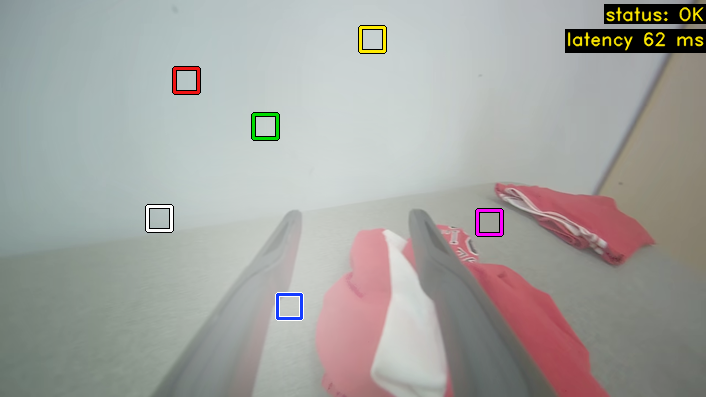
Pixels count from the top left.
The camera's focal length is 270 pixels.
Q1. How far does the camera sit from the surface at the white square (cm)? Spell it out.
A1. Forty-four centimetres.

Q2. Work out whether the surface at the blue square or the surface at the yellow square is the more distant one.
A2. The surface at the yellow square.

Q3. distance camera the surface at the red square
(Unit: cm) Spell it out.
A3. Thirty-seven centimetres.

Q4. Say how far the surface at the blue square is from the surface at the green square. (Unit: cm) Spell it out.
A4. Thirty-two centimetres.

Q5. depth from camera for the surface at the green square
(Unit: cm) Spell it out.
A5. Forty-four centimetres.

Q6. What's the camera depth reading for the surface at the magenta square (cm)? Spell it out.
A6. Forty-two centimetres.

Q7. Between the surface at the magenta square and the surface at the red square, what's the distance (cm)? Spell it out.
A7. Fifty centimetres.

